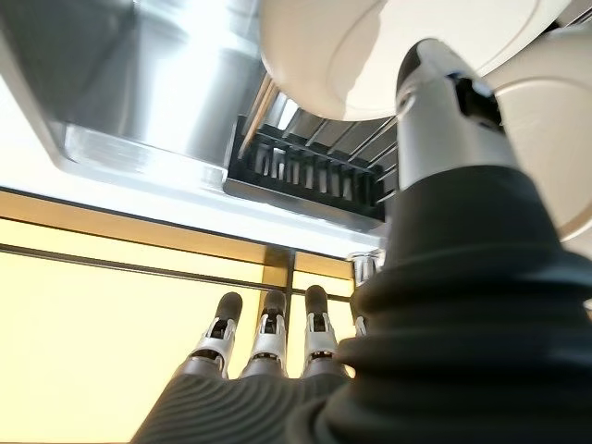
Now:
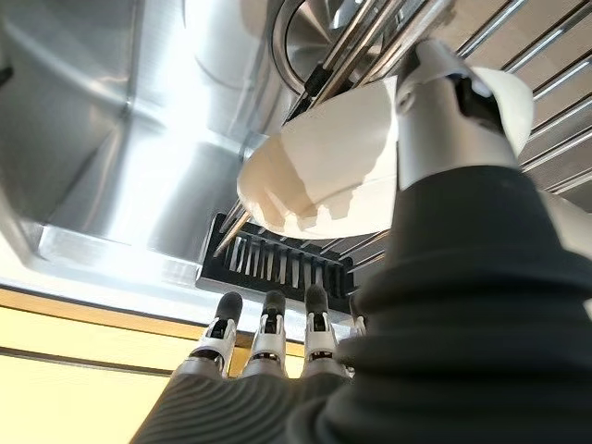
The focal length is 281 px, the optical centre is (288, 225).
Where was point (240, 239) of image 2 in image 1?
[264, 146]
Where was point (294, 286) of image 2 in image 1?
[322, 195]
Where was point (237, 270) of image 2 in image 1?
[263, 176]
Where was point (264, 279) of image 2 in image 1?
[291, 187]
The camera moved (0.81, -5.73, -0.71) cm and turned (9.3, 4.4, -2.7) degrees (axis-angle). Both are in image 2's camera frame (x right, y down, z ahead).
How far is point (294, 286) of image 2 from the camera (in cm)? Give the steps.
Same point in image 1: (322, 195)
Lens distortion: small
Corrected for the turn = (322, 195) rotated by (-9.3, -4.4, 2.7) degrees = (300, 242)
Shift in y = 242 - 286 = -44 px
Pixels from centre = 242 - 225 = 17 px
Depth = (focal length * move down - pixels from centre * move ahead) / shift = (281 * (-5.73) - 17 * (-0.71)) / (-44) = (-1610.13 - (-12.07)) / (-44) = -1598.06 / (-44) = 36.3 cm
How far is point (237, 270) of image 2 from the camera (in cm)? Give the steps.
Same point in image 1: (263, 176)
Lens distortion: small
Corrected for the turn = (263, 176) rotated by (-9.3, -4.4, 2.7) degrees = (243, 220)
Shift in y = 220 - 270 = -50 px
Pixels from centre = 220 - 225 = -5 px
Depth = (focal length * move down - pixels from centre * move ahead) / shift = (281 * (-5.73) - (-5) * (-0.71)) / (-50) = (-1610.13 - 3.55) / (-50) = -1613.68 / (-50) = 32.3 cm
